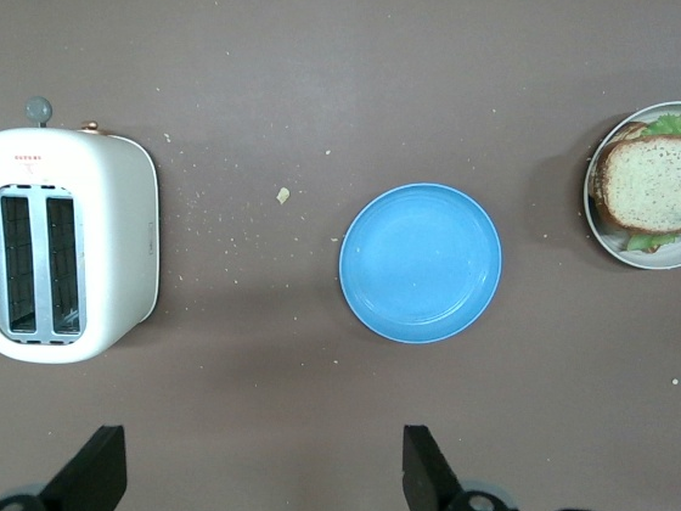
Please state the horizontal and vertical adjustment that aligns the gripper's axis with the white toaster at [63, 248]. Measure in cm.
Left 21.9 centimetres and up 4.4 centimetres

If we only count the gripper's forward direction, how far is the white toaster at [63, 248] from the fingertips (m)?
0.303 metres

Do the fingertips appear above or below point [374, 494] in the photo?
Above

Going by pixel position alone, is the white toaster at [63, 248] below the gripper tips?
No

